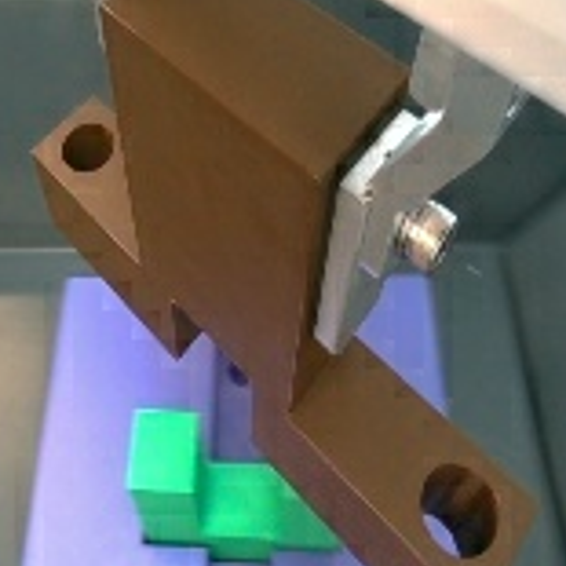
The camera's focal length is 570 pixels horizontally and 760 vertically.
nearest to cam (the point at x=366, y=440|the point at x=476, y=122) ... the point at x=476, y=122
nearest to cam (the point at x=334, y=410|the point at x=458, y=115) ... the point at x=458, y=115
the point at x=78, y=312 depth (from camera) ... 34.5 centimeters
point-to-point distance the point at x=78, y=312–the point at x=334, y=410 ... 23.3 centimeters
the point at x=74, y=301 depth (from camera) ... 34.9 centimeters
